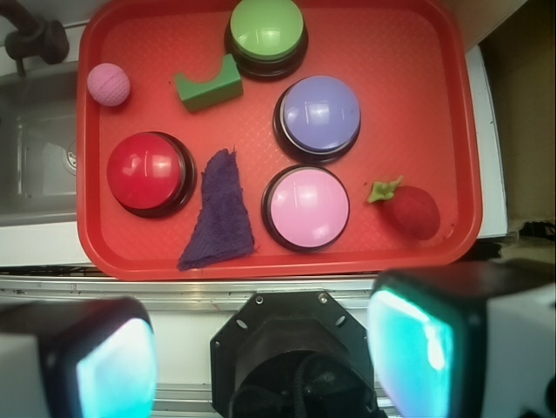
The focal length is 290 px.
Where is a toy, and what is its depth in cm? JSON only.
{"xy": [412, 212], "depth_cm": 25.9}
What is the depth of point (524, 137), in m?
0.265
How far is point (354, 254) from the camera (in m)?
0.288
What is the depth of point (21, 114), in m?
0.323
